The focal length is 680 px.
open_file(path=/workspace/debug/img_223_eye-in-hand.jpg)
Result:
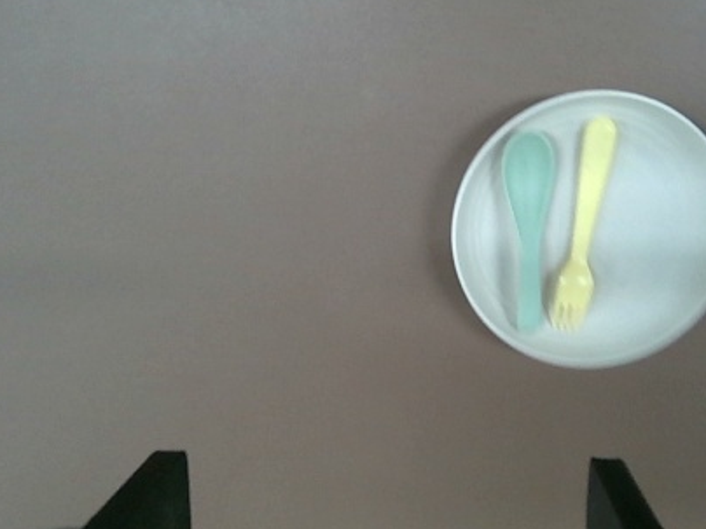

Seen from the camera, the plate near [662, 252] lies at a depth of 472 millimeters.
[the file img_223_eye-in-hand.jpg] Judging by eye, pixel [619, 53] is 441 millimeters from the camera.
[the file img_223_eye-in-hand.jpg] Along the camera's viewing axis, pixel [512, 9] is 443 millimeters out.
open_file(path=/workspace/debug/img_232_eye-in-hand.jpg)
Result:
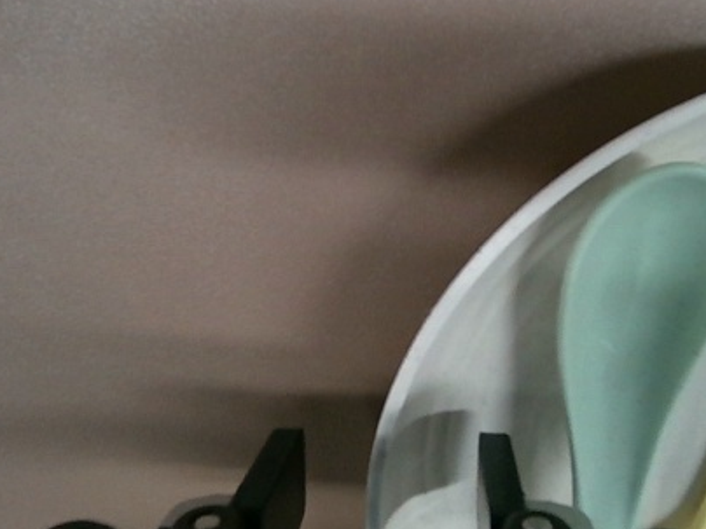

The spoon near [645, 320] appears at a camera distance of 141 millimeters.
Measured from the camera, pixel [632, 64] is 136 millimeters away.
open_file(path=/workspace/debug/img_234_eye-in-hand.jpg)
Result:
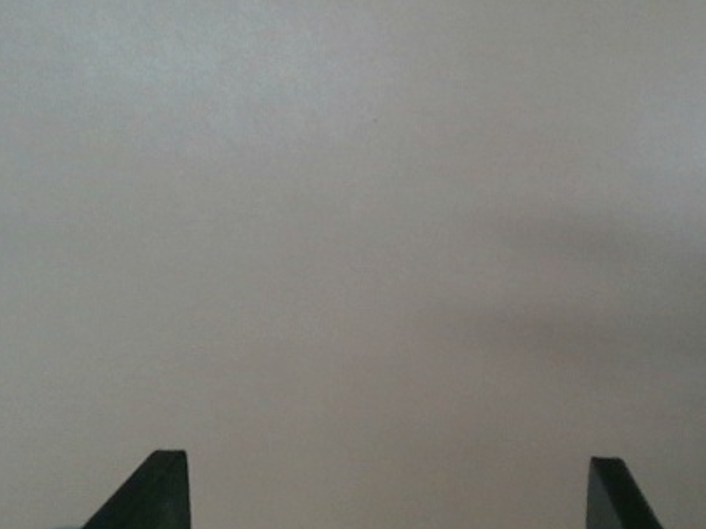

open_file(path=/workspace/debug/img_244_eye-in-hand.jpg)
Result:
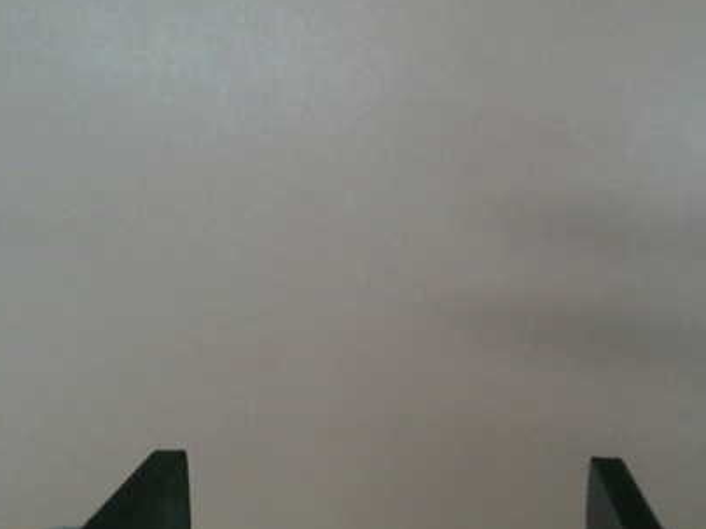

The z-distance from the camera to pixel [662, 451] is 614 millimeters.
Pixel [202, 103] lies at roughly 598 millimeters from the camera.
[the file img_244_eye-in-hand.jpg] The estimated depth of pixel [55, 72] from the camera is 606 millimeters.
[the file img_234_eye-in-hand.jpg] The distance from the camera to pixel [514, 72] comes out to 575 millimeters.
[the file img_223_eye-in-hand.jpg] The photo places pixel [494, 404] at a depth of 527 millimeters.
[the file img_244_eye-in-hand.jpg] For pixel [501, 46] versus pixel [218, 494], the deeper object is pixel [218, 494].
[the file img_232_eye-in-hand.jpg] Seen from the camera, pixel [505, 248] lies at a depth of 139 millimeters.
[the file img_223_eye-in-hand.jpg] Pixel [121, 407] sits 567 millimeters from the camera.
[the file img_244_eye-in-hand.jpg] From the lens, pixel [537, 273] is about 596 millimeters away.
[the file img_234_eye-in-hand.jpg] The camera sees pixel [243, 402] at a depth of 652 millimeters.
